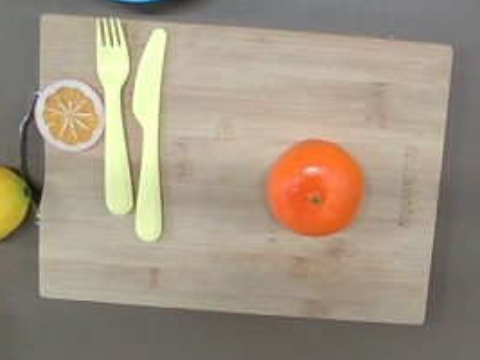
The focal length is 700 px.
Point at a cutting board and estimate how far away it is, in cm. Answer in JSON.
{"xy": [247, 92], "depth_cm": 56.5}
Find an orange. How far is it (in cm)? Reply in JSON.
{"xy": [315, 182], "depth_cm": 52.2}
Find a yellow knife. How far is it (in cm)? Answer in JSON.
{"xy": [148, 83], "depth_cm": 55.9}
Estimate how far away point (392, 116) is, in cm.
56.8
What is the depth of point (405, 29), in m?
0.569
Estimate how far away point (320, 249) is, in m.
0.587
